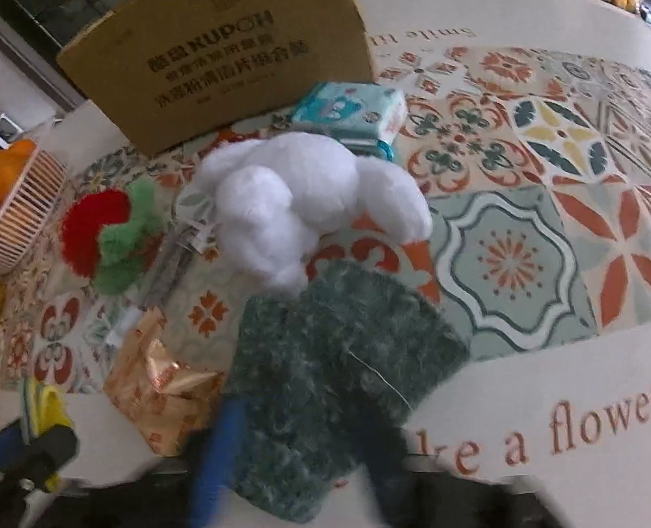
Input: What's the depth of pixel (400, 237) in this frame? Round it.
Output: 16 cm
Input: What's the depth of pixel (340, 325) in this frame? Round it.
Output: 14 cm
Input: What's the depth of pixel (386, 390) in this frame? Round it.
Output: 13 cm
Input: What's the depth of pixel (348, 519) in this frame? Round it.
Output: 13 cm
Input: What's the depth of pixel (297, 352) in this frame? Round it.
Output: 14 cm
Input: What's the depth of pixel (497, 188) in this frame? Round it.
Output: 19 cm
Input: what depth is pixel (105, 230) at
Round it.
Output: 19 cm
